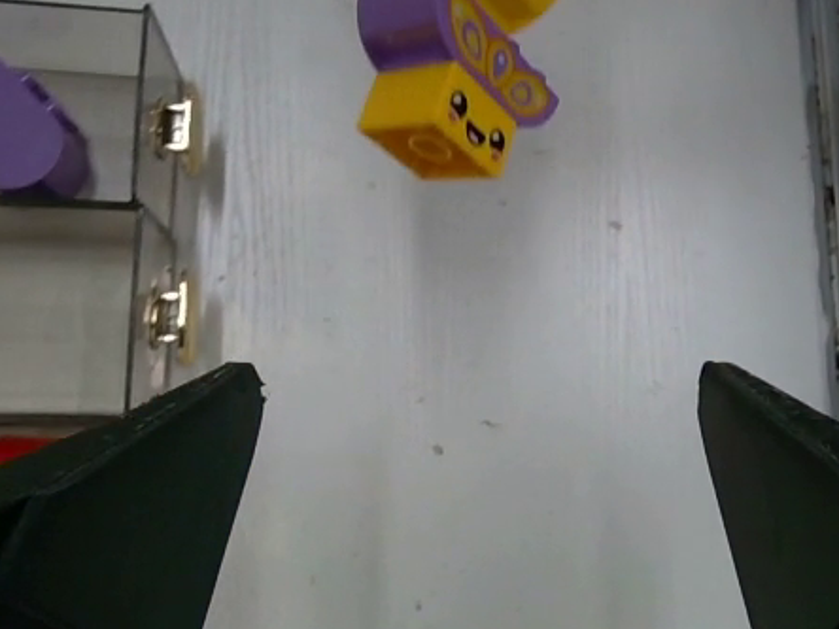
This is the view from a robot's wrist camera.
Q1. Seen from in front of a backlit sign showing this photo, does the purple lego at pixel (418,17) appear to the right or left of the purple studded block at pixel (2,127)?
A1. right

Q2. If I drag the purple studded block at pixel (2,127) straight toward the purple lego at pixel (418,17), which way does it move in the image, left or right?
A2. right

